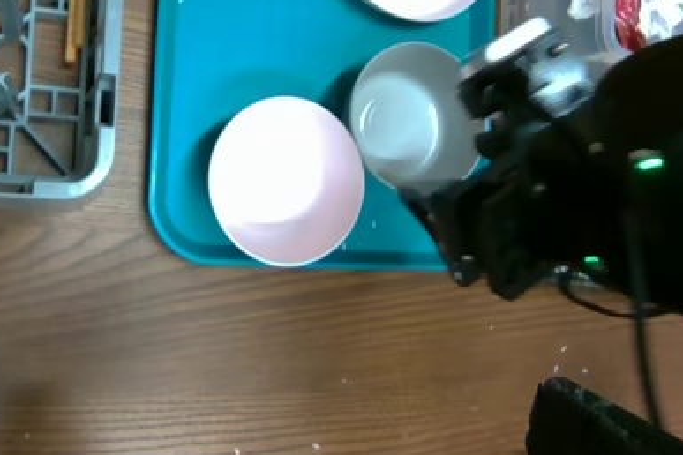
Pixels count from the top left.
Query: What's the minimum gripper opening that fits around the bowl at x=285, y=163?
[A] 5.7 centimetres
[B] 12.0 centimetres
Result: [B] 12.0 centimetres
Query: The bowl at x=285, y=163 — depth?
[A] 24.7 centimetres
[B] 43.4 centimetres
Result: [B] 43.4 centimetres
